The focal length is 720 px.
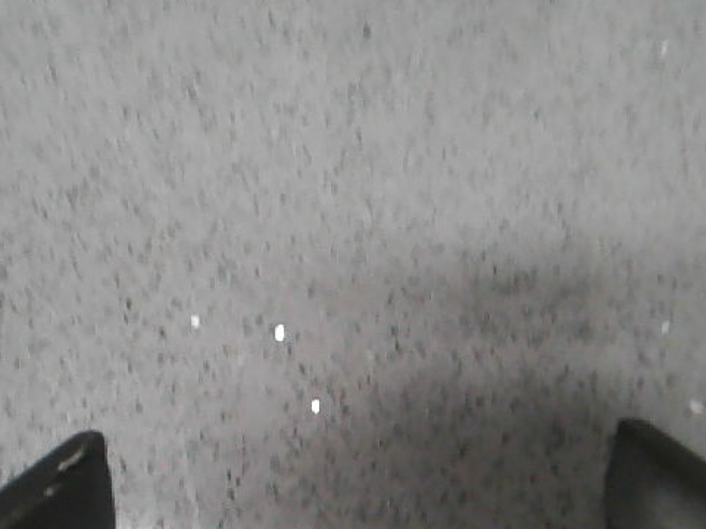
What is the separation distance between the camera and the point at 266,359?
239 millimetres

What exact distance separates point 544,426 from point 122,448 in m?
0.137

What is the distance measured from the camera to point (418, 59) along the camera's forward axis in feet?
0.889

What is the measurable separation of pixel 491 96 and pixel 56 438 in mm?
190

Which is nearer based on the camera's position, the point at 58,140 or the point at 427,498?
the point at 427,498

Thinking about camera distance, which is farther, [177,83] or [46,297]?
[177,83]

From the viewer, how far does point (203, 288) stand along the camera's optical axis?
9.61 inches

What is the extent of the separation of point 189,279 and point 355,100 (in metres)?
0.088

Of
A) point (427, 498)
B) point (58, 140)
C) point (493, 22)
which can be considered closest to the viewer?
point (427, 498)

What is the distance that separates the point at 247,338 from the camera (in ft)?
0.789

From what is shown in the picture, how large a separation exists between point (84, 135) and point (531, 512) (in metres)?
0.197

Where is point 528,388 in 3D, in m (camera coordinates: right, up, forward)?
(0.059, -0.042, 0.242)

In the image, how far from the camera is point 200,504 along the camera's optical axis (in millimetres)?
226

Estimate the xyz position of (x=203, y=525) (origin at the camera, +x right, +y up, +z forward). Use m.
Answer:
(-0.046, -0.081, 0.225)

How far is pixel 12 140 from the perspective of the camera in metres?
0.254

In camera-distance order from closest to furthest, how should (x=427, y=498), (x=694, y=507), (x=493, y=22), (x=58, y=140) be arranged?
1. (x=694, y=507)
2. (x=427, y=498)
3. (x=58, y=140)
4. (x=493, y=22)

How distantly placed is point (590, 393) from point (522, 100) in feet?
0.355

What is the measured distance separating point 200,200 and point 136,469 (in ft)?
0.299

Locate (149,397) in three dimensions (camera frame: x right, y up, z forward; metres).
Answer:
(-0.066, -0.043, 0.234)

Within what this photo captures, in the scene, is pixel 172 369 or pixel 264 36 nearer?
pixel 172 369

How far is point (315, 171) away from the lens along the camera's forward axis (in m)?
0.257

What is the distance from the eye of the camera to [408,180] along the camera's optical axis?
10.17 inches

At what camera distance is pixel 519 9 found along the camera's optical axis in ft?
0.915
